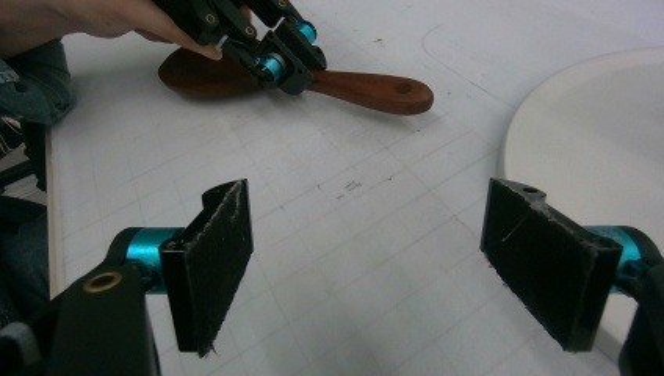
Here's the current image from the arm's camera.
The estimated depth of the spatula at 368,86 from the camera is 205 millimeters.
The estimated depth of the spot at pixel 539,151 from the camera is 173 millimeters.
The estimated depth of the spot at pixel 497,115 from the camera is 206 millimeters.
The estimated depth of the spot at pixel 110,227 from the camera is 200 millimeters.
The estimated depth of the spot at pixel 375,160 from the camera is 200 millimeters.
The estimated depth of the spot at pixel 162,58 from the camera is 311 millimeters.
